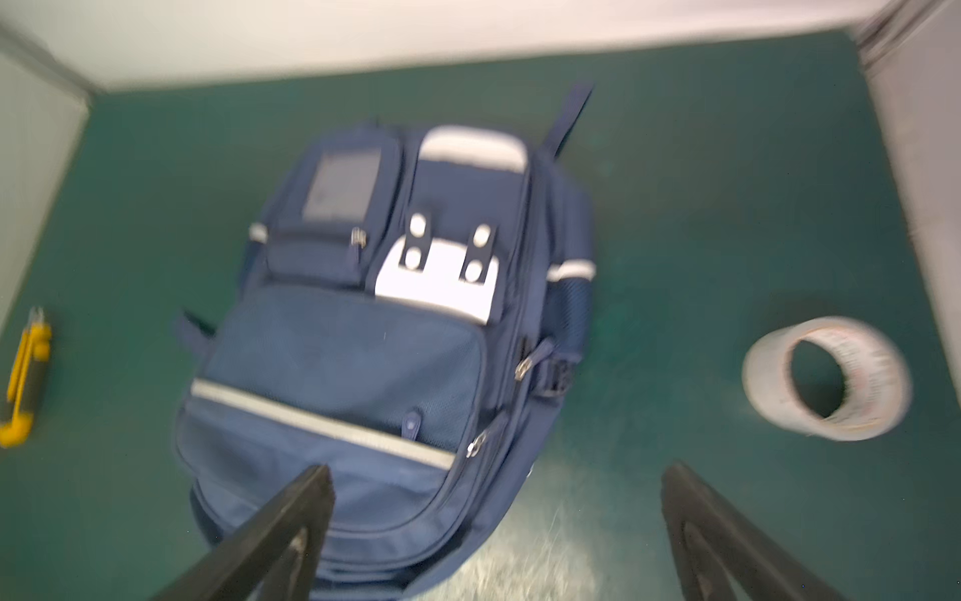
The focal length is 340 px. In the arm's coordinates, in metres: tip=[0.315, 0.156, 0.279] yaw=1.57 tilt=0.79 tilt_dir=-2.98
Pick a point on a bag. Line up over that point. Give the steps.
Bag: at (364, 338)
Spot straight below the gripper: (530, 430)
Error right in the picture ≈ -0.142 m
Error up in the picture ≈ 0.074 m
Picture right, in the arm's axes = (cos(yaw), sin(yaw)) = (cos(1.57), sin(1.57)) = (0.001, 1.000)
Picture up, in the arm's axes = (-sin(yaw), cos(yaw)) = (-1.000, 0.001)
Move = error right × picture right + error up × picture up = -0.142 × (0.001, 1.000) + 0.074 × (-1.000, 0.001) = (-0.074, -0.142) m
Goal = tip + move = (0.315, 0.156) + (-0.074, -0.142) = (0.241, 0.014) m
Distance to move = √((-0.074)² + (-0.142)²) = 0.160 m
Lined up before moving (within 0.02 m)? 0.160 ≥ 0.02, so no
